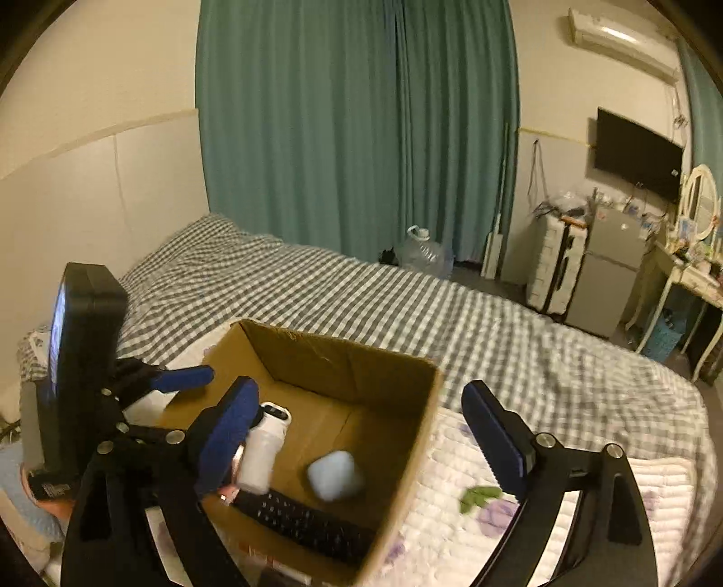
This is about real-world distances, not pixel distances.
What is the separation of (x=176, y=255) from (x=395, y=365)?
2.686 feet

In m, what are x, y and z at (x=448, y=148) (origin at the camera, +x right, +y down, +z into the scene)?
(0.656, -1.156, 1.774)

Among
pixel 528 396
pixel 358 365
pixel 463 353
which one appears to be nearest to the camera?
pixel 358 365

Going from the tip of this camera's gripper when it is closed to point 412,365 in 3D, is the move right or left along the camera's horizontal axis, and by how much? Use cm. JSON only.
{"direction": "right", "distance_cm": 4.1}

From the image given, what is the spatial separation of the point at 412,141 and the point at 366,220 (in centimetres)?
78.6

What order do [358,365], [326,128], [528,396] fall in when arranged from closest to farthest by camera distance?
[358,365] → [528,396] → [326,128]

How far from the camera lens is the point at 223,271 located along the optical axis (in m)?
0.566

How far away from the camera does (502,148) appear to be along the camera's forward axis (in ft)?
5.186

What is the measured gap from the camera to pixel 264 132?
1027 mm

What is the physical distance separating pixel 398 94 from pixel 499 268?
5.182 ft

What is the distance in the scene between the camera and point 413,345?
1.241 ft

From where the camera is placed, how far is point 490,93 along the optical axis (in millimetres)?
1380

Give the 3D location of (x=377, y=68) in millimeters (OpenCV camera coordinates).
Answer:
(113, -1641, 1424)

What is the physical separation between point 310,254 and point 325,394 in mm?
391

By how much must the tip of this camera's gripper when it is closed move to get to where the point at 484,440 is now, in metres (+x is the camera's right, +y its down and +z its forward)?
(0.045, 0.015, -0.041)

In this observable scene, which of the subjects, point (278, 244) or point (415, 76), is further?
point (415, 76)

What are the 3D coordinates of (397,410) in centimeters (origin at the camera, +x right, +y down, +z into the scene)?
(3.9, 11.3, 28.1)

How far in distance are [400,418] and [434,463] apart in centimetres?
6.4

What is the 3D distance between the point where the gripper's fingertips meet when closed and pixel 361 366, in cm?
12.9

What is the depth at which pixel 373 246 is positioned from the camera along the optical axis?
203.7 centimetres

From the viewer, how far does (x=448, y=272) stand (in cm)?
182.3

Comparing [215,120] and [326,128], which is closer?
[215,120]

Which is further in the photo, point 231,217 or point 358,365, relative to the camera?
point 231,217

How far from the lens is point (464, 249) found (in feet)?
6.856

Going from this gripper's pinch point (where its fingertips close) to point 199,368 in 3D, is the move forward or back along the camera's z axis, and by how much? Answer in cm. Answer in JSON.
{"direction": "forward", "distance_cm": 7.3}

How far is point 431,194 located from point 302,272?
6.006 feet

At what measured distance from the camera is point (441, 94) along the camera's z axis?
5.210 feet
